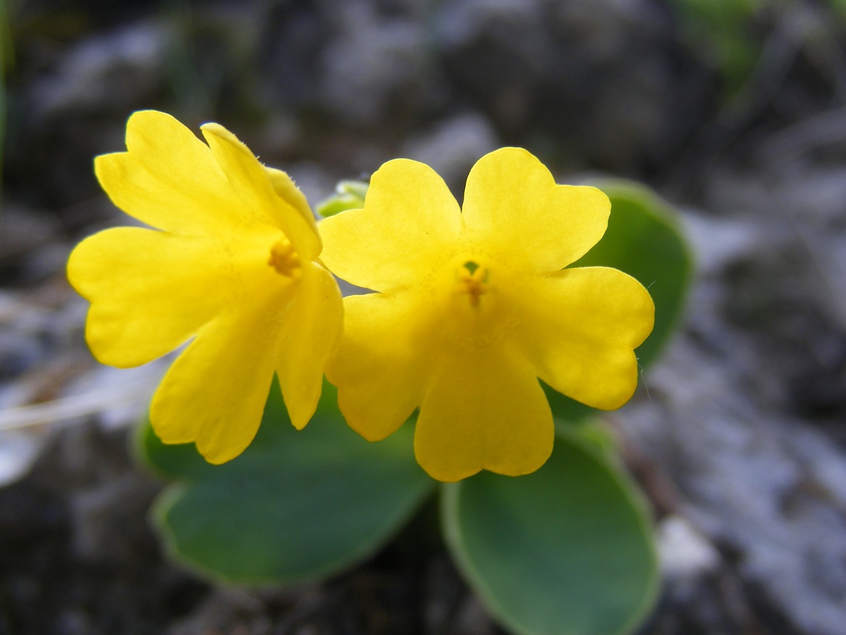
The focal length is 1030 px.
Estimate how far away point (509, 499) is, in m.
0.083
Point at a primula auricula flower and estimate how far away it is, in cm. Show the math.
Pixel: (207, 283)
Edge pixels: (151, 111), (253, 436)
Size in the image = sqrt((253 - 151)^2 + (436 - 111)^2) = 341 px
Real size ≈ 2.1 cm
Distance = focal length * real size / size in the image = 1030 * 2.1 / 341 = 6.3 cm
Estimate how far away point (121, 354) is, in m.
0.062
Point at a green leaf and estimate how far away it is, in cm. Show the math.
Pixel: (288, 499)
Edge pixels: (156, 519), (433, 481)
Size in the image = sqrt((433 - 156)^2 + (519 - 481)^2) = 280 px
Real size ≈ 2.2 cm
Distance = focal length * real size / size in the image = 1030 * 2.2 / 280 = 8.1 cm
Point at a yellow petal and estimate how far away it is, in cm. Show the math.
Pixel: (224, 377)
Edge pixels: (187, 441), (277, 275)
Size in the image = sqrt((277 - 187)^2 + (441 - 275)^2) = 189 px
Real size ≈ 1.2 cm
Distance = focal length * real size / size in the image = 1030 * 1.2 / 189 = 6.5 cm
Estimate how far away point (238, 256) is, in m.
0.067
